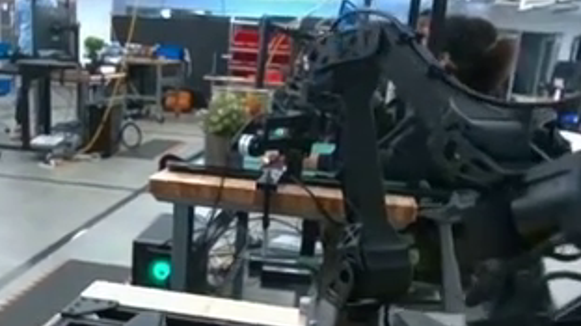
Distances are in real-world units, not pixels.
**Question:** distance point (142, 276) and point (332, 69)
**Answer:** About 1670 millimetres.

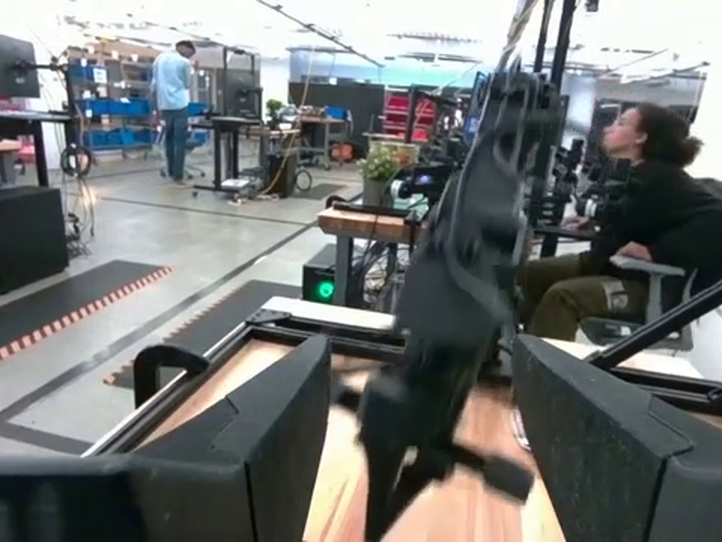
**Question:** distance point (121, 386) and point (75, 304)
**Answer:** About 1006 millimetres.

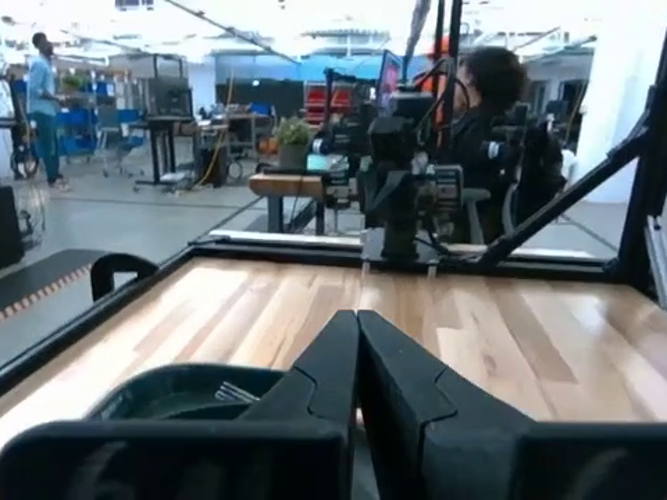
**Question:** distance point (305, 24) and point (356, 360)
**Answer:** About 5500 millimetres.

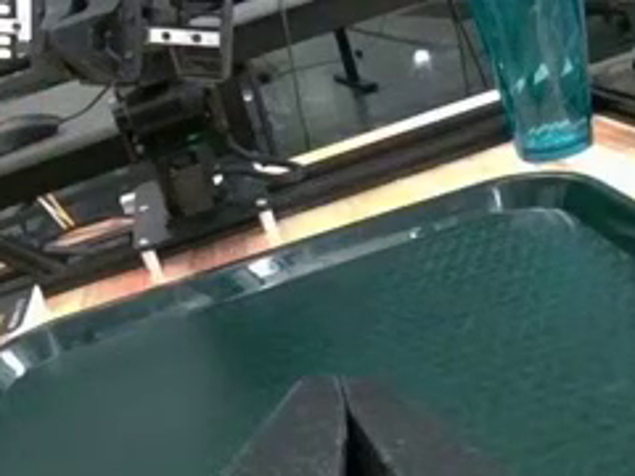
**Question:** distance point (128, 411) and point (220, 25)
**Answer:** About 259 millimetres.

